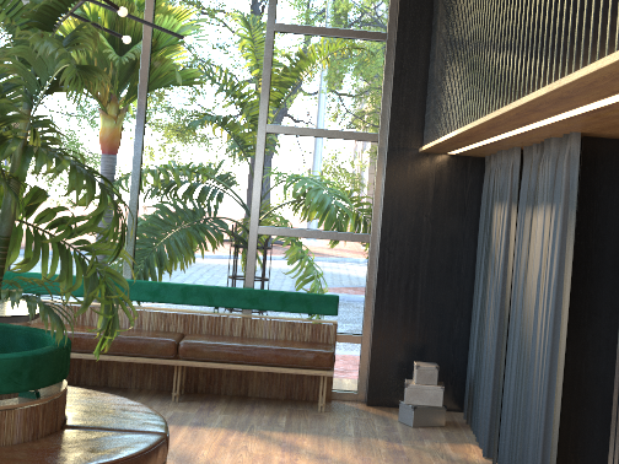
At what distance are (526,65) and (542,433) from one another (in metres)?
2.07

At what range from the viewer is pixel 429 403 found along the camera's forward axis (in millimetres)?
7934

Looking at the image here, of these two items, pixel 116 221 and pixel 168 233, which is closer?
pixel 116 221

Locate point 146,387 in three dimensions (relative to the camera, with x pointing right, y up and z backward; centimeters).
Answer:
(-126, -121, -868)

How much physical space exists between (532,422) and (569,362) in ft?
1.48

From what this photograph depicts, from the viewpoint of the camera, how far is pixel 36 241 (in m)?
5.79

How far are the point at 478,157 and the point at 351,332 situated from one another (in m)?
1.73

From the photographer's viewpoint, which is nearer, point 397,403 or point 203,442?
point 203,442

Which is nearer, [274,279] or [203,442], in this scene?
[203,442]

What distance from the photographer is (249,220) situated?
28.9 ft

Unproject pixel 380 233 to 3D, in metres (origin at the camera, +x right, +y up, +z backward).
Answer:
(0.56, -0.01, -8.59)

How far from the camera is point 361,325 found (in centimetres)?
882

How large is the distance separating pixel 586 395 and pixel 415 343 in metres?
3.15

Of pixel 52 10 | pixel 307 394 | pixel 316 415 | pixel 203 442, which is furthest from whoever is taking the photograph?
pixel 307 394

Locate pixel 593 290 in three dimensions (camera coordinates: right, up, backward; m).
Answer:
(1.44, -0.30, -5.47)

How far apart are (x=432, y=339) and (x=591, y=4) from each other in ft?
18.1

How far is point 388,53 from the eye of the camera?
8.69 m

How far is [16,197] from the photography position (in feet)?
16.7

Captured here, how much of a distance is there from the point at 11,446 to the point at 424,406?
387cm

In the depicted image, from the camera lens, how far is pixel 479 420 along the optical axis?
7525mm

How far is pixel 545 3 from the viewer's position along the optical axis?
13.0 feet

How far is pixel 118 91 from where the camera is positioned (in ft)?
28.8

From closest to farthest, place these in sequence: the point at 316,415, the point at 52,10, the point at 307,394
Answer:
the point at 52,10
the point at 316,415
the point at 307,394
